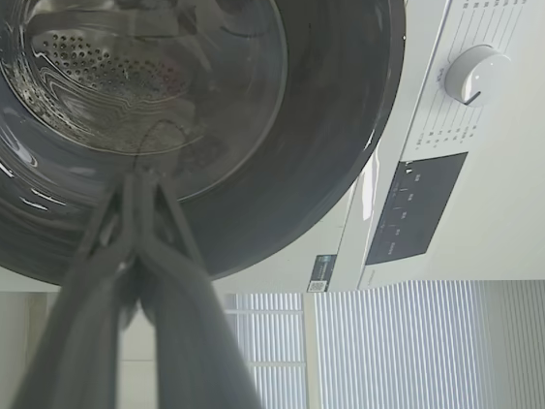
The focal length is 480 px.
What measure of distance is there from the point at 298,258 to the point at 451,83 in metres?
0.259

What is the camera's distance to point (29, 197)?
46.6 cm

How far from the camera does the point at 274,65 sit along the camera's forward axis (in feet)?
1.492

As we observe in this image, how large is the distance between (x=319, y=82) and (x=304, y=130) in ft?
0.162

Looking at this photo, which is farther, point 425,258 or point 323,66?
point 425,258

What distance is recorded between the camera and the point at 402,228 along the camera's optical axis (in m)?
0.626

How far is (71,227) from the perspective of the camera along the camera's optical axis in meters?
0.491

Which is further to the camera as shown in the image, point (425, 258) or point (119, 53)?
point (425, 258)

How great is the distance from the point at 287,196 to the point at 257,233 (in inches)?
2.09

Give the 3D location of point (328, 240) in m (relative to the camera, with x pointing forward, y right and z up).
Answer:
(0.608, 0.063, -0.043)

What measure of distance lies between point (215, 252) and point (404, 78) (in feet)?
0.860

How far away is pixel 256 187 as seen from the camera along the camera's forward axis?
1.652 feet

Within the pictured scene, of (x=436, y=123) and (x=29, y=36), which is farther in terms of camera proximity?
(x=436, y=123)

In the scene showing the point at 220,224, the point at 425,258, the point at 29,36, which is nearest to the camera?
the point at 29,36

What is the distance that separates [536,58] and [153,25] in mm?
382

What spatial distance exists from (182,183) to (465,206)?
1.137ft

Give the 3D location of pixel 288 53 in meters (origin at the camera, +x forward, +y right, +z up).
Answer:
(0.439, 0.015, 0.138)

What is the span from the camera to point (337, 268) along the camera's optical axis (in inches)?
25.45

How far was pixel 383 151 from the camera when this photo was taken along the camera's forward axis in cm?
54.4

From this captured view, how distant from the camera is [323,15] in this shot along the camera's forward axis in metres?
0.409

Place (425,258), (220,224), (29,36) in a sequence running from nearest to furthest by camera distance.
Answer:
(29,36) < (220,224) < (425,258)

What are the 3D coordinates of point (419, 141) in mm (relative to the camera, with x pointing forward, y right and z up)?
(548, 152, 69)

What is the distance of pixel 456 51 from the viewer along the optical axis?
1.623 feet
